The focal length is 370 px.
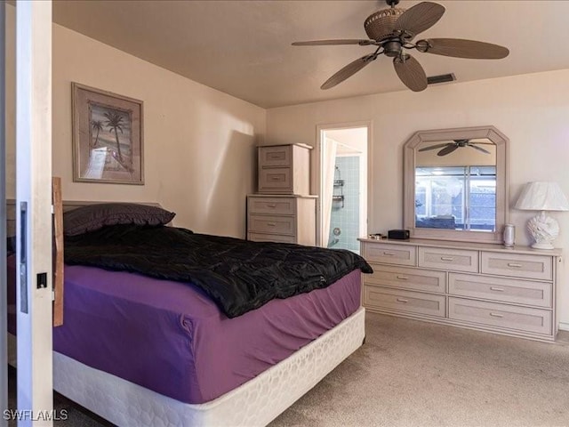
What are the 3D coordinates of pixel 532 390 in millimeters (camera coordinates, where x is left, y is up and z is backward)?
(-1535, -1094, -2281)

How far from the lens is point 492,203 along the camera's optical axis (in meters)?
3.69

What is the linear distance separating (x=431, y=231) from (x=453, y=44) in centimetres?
229

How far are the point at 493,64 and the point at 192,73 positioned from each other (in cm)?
283

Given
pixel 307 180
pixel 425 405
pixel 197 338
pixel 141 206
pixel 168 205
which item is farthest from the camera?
pixel 307 180

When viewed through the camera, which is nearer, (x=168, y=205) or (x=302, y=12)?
(x=302, y=12)

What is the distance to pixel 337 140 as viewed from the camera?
568 cm

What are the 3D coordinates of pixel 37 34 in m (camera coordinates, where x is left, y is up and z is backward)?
(0.64, 0.47, -0.96)

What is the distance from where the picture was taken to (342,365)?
2.58 meters

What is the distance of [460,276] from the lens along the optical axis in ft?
11.3

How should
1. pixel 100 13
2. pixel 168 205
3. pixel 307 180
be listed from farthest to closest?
pixel 307 180, pixel 168 205, pixel 100 13

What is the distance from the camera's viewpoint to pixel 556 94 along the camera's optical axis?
11.3 ft

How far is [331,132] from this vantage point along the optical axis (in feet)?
16.6

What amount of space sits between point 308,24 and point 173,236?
186 cm

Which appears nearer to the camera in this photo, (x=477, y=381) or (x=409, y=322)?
(x=477, y=381)

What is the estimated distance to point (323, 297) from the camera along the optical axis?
2.19 metres

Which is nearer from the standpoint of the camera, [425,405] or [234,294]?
[234,294]

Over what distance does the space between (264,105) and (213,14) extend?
2429mm

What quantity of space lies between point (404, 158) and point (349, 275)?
210 centimetres

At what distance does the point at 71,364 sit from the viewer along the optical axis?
177 cm

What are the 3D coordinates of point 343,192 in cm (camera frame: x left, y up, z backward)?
(-106, 37, -660)

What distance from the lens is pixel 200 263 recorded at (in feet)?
6.48

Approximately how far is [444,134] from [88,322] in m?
3.69
